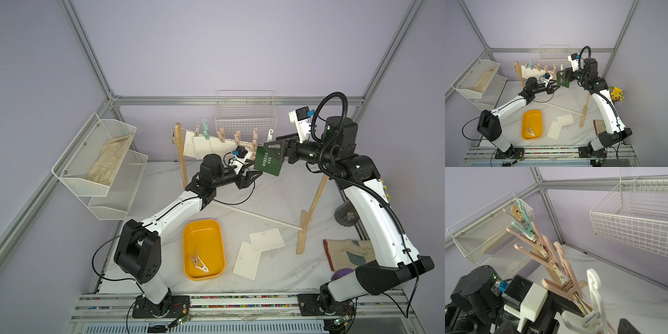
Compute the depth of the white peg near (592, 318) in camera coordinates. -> 11.8 cm
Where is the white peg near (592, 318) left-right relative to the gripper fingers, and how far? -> 2.4 cm to the right
